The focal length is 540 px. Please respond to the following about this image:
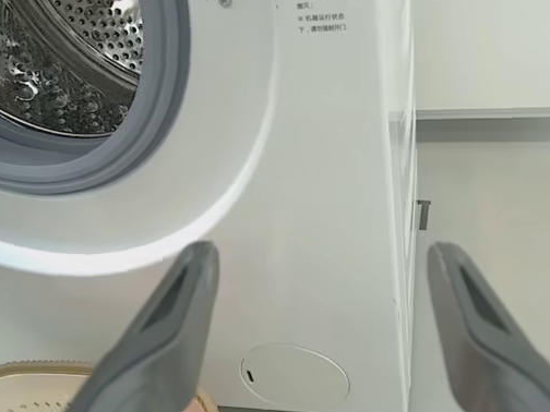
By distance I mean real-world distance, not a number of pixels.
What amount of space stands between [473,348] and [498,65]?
85.1cm

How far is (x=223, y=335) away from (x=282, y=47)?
0.868 feet

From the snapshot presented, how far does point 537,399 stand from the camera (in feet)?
0.221

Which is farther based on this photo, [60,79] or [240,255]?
[60,79]

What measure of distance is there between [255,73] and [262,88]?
0.034ft

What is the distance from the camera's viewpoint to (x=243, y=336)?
1.516 feet

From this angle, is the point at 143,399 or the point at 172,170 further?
the point at 172,170

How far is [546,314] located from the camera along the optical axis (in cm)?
60.6

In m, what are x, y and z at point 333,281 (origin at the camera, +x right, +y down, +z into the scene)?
(0.043, 0.058, 0.405)

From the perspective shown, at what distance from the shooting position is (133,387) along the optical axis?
72mm

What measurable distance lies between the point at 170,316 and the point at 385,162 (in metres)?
0.266

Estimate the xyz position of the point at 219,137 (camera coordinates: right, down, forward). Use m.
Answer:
(-0.039, -0.046, 0.369)

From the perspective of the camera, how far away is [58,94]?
0.653 metres

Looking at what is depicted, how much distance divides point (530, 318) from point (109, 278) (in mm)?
462

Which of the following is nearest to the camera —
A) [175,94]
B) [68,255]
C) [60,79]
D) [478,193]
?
[175,94]

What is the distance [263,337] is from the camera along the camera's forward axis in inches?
18.05

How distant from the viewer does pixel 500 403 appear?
0.070 meters

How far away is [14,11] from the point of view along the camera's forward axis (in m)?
0.659

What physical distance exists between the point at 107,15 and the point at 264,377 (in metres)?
0.486

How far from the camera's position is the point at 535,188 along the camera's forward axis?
2.646 feet

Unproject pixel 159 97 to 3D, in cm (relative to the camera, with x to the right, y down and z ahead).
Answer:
(-7.7, -7.2, 35.8)

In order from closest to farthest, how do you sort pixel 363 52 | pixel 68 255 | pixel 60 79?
pixel 363 52 → pixel 68 255 → pixel 60 79

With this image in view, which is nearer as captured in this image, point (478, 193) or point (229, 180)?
point (229, 180)
